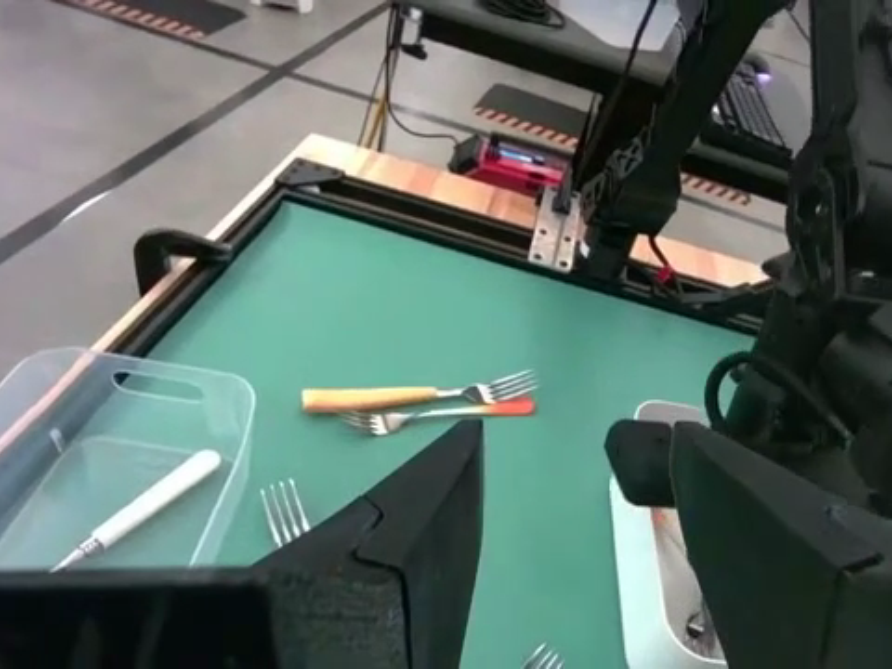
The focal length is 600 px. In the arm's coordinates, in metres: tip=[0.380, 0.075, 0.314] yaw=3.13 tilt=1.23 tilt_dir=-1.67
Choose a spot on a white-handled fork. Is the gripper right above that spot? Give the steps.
White-handled fork: at (140, 506)
Where the gripper would land: below the picture
Gap right in the picture ~ -0.197 m
Gap up in the picture ~ 0.153 m
Picture right, in the arm's axes = (cos(yaw), sin(yaw)) = (cos(3.13), sin(3.13)) = (-1.000, 0.012)
Picture up, in the arm's axes = (-sin(yaw), cos(yaw)) = (-0.012, -1.000)
Move = gap right * picture right + gap up * picture up = -0.197 * (-1.000, 0.012) + 0.153 * (-0.012, -1.000) = (0.195, -0.155) m
New position = tip + move = (0.380, 0.075) + (0.195, -0.155) = (0.575, -0.080) m
Length of the move = sqrt(0.195**2 + (-0.155)**2) = 0.249 m
Lined up (within 0.02 m)? 0.249 >= 0.02, so no
